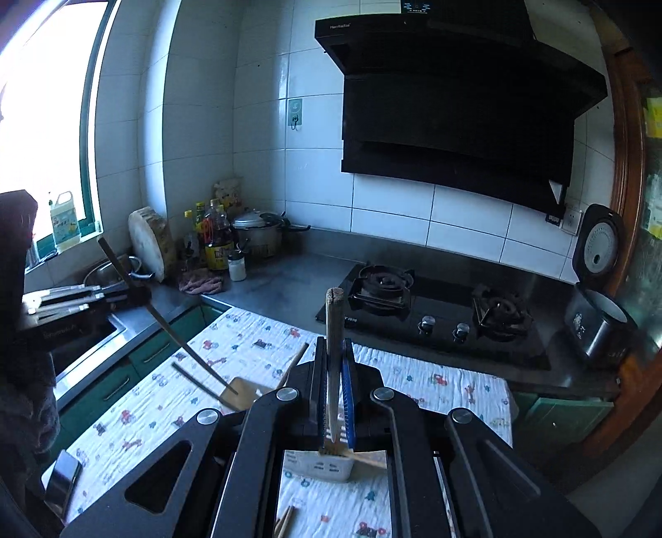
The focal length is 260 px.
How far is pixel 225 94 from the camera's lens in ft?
3.079

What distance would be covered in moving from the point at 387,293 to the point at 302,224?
0.562 m

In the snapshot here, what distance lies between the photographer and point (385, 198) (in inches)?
38.64

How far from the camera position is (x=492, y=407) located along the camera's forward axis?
0.424 m

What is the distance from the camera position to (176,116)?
753mm

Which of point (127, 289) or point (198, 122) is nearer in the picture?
point (127, 289)

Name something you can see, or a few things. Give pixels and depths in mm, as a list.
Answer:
- chopstick (334, 331): 103 mm

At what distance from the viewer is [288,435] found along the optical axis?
6.6 cm

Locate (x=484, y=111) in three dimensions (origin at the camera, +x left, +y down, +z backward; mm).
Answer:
(-524, -578, -601)

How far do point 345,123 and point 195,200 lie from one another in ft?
2.410

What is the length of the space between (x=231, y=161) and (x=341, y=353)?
1346 mm

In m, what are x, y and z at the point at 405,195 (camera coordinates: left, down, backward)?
(-0.301, -0.343, -0.943)

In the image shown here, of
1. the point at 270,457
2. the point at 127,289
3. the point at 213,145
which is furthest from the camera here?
the point at 213,145

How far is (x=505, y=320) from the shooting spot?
687mm

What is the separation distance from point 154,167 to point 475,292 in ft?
4.563

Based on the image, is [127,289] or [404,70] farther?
[404,70]

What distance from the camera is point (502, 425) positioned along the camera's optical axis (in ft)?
1.237

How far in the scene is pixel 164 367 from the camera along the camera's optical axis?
1.644 ft
